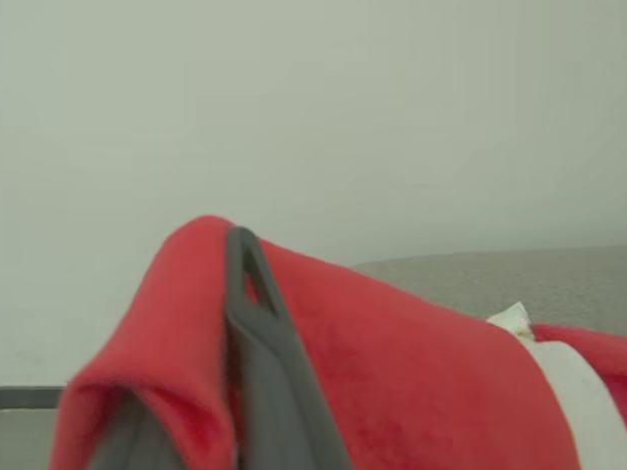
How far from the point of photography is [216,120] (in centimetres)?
52.2

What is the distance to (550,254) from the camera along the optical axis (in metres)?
0.491

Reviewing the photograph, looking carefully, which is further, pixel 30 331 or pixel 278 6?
pixel 30 331

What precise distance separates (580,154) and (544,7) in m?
0.159

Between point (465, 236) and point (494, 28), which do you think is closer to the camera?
point (494, 28)

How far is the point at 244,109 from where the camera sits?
520 mm

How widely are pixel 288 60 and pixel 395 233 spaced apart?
236 millimetres

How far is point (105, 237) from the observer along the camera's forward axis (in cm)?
58.0

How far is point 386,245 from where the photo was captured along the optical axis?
620 millimetres

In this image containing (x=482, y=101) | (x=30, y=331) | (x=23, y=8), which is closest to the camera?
(x=23, y=8)

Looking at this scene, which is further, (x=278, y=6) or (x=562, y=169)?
(x=562, y=169)

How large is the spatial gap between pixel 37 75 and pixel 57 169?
0.108 metres

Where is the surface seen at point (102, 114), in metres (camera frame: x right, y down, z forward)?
(-0.225, -0.132, 0.505)

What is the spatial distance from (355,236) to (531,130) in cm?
20.6

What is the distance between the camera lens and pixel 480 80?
0.529 metres

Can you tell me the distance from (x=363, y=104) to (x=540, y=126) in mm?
177

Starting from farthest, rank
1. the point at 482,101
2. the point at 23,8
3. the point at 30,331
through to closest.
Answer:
the point at 30,331 > the point at 482,101 > the point at 23,8

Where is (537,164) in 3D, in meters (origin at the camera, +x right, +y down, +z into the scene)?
(0.228, -0.075, 0.581)

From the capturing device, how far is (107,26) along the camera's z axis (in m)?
0.462

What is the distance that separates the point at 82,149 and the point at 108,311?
0.235 metres

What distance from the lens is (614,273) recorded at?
455 millimetres

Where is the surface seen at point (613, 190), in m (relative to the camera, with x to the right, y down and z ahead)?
(0.310, -0.048, 0.603)

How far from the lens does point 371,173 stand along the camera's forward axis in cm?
57.1
